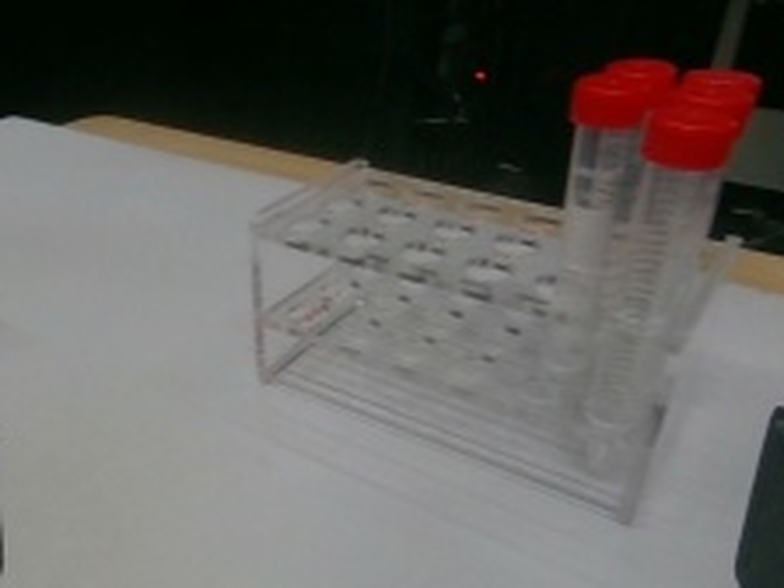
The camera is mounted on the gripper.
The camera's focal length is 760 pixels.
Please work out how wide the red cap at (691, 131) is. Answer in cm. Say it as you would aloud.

Two centimetres

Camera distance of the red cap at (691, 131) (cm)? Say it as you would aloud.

Twenty centimetres

